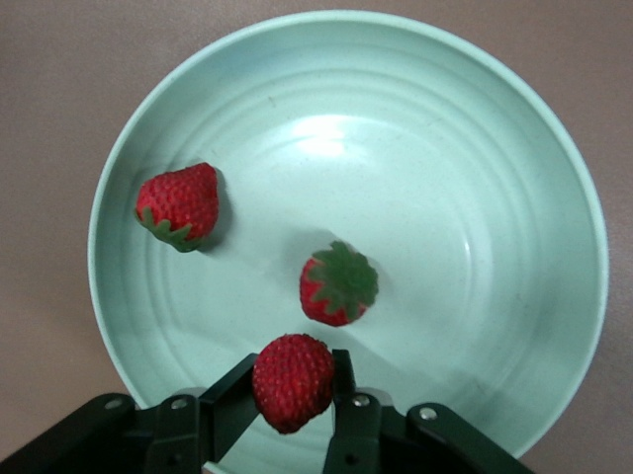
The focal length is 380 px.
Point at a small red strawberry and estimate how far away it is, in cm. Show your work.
Location: (339, 280)
Endpoints: (308, 316), (363, 256)
Size in pixels = sqrt((363 - 308)^2 + (316 - 256)^2) = 81 px
True size: about 3.2 cm
Depth = focal length * true size / size in pixels = 380 * 3.2 / 81 = 15.0 cm
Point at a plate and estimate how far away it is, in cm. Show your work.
Location: (366, 128)
Endpoints: (98, 187), (606, 255)
Size in pixels = sqrt((606 - 98)^2 + (255 - 187)^2) = 513 px
True size: about 19.0 cm
Depth = focal length * true size / size in pixels = 380 * 19.0 / 513 = 14.1 cm
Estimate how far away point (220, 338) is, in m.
0.18
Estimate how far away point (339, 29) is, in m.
0.13
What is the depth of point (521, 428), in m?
0.15
